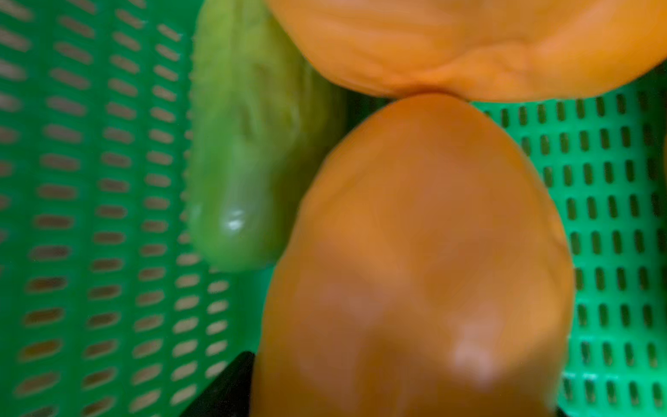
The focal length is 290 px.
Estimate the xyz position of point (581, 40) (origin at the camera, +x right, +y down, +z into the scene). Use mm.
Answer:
(52, -33, 54)

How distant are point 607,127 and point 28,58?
210mm

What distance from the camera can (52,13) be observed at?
0.343 ft

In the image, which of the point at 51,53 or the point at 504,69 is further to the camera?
the point at 51,53

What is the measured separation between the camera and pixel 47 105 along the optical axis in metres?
0.108

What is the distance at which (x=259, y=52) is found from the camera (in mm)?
97

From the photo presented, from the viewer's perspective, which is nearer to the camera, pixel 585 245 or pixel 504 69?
pixel 504 69

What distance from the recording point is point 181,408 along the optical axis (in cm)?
14.6

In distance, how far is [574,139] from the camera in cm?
11.1

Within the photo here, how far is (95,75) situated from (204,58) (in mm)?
43

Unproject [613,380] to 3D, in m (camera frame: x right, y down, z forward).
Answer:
(0.119, 0.069, 0.111)

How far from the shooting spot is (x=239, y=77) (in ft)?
0.321

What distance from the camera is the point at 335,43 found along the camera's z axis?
0.068m

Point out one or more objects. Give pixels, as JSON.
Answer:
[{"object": "orange mango", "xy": [415, 279]}]

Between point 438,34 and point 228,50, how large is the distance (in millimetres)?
71

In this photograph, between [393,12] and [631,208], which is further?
[631,208]

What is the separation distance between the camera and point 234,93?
0.323 ft

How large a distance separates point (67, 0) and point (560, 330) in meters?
0.172
